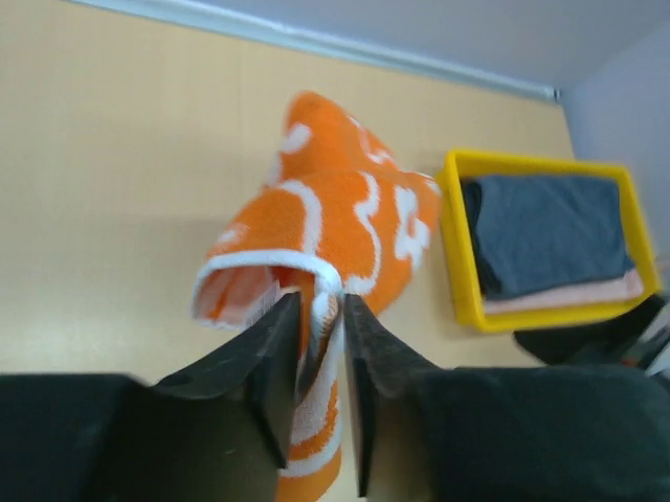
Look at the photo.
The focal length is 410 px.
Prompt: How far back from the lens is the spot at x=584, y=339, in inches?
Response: 13in.

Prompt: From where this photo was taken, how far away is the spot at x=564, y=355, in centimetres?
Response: 33cm.

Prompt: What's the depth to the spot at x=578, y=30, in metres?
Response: 0.66m.

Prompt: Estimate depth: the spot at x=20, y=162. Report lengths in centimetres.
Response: 41cm.

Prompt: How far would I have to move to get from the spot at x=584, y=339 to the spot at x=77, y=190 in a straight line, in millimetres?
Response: 491mm.

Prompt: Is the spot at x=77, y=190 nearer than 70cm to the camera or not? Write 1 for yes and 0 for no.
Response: 1

